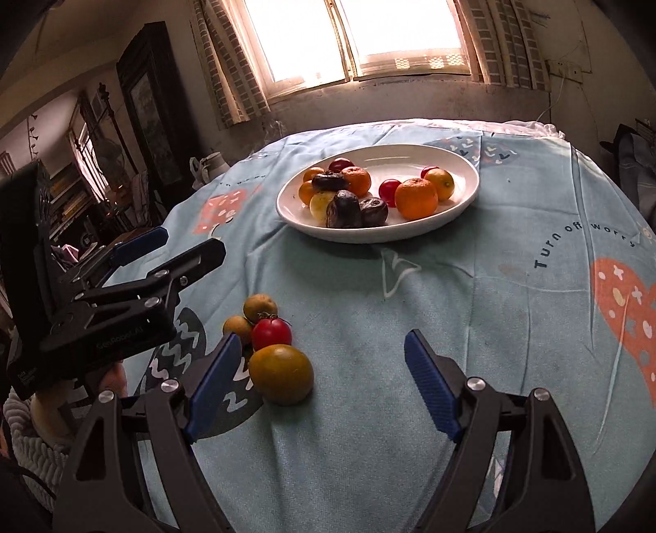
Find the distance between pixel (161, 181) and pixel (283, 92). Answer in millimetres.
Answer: 1176 millimetres
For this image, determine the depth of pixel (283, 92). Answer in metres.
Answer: 1.083 metres
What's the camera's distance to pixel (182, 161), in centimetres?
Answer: 135.9 centimetres
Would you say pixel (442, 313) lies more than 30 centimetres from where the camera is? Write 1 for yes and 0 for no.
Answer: 0
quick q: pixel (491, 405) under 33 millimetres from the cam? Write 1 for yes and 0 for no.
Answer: 0
